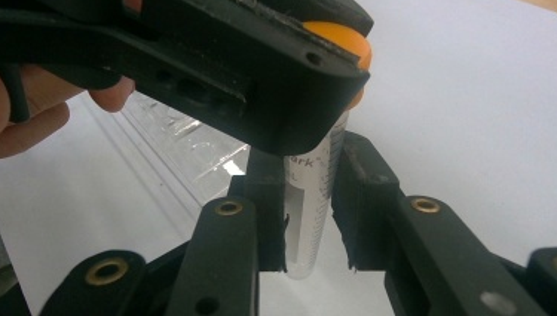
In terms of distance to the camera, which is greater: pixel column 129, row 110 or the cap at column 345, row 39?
pixel column 129, row 110
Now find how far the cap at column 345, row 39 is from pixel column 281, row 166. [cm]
3.4 centimeters
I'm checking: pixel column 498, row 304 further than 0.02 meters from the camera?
yes
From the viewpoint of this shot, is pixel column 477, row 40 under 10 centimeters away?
no
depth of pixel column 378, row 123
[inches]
9.7 inches
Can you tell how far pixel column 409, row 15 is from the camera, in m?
0.334 meters
